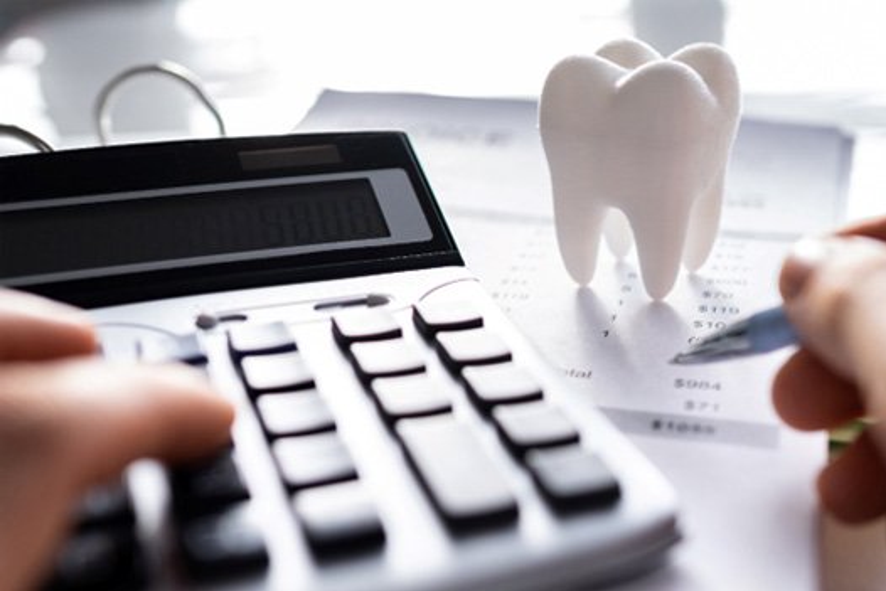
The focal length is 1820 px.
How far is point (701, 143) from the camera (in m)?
0.352
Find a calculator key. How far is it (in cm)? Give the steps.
Location: (459, 472)
Endpoints: (411, 420), (502, 521)
Apparent size = sqrt((502 - 411)^2 + (521 - 420)^2) = 136 px
Real size ≈ 2.1 cm
Distance = focal length * real size / apparent size = 1820 * 2.1 / 136 = 28.1 cm
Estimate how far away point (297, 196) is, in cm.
36.7
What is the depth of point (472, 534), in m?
0.270
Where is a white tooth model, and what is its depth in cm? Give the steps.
Location: (640, 154)
Endpoints: (647, 46), (647, 292)
Apparent size = 292 - 46 = 246 px
Real size ≈ 4.8 cm
Distance = focal length * real size / apparent size = 1820 * 4.8 / 246 = 35.5 cm
